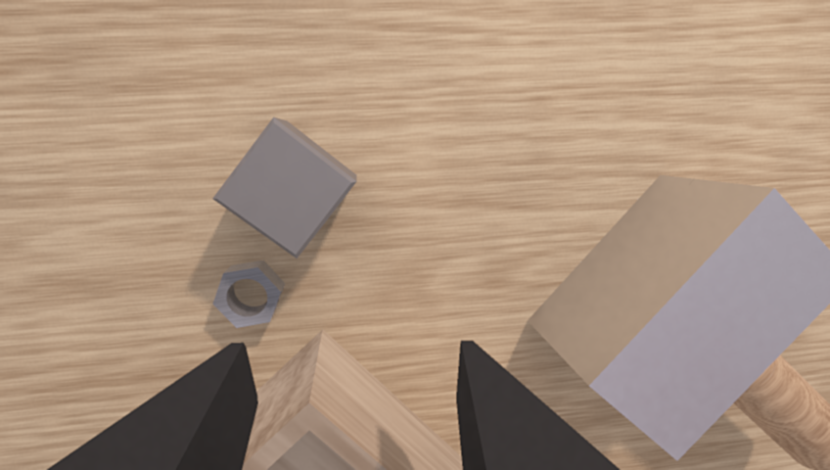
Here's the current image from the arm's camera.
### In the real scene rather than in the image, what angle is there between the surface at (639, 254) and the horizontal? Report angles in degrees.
90

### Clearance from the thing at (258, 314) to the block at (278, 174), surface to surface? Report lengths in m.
0.012

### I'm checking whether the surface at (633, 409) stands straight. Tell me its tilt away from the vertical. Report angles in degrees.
90

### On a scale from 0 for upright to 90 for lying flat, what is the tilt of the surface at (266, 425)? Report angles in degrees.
0

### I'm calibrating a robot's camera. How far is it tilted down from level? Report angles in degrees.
77

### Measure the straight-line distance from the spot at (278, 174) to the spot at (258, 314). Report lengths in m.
0.044

